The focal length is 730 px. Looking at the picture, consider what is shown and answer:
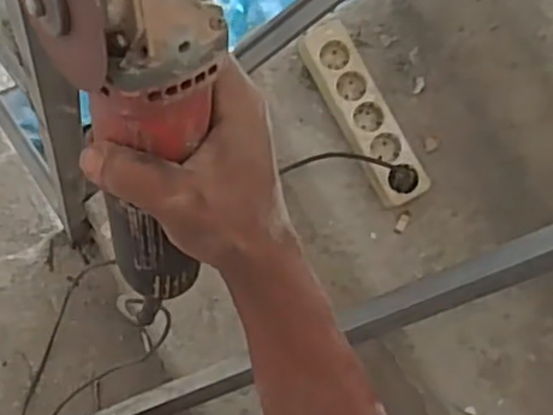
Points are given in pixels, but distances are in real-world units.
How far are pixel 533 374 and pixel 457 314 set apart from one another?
0.128m

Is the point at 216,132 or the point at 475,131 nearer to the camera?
the point at 216,132

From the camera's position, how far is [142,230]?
1.352ft

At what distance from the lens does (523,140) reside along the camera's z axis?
0.946 meters

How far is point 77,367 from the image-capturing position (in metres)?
1.320

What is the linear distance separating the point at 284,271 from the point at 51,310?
40.82 inches

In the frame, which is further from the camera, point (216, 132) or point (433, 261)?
point (433, 261)

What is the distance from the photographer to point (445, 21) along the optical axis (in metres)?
0.969

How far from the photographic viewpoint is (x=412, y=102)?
1027mm

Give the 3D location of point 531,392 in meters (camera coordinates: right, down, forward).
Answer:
(0.326, 0.241, 0.986)

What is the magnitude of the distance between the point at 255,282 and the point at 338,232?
1.975ft

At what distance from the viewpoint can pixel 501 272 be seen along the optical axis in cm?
85.3

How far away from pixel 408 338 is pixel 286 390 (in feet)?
2.001

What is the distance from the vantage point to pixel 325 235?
3.249 feet

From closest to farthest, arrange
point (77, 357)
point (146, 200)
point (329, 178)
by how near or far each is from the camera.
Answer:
point (146, 200) < point (329, 178) < point (77, 357)

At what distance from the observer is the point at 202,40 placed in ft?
1.078

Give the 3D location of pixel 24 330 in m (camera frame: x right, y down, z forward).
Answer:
(-0.470, 0.229, 1.312)

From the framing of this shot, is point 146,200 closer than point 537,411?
Yes

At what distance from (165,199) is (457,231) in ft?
2.357

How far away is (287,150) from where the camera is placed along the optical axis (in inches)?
38.83

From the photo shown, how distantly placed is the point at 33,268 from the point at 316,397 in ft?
3.473

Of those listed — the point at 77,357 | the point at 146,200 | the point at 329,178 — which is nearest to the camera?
the point at 146,200

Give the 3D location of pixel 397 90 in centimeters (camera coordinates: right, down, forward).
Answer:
(16.0, -15.6, 103.3)
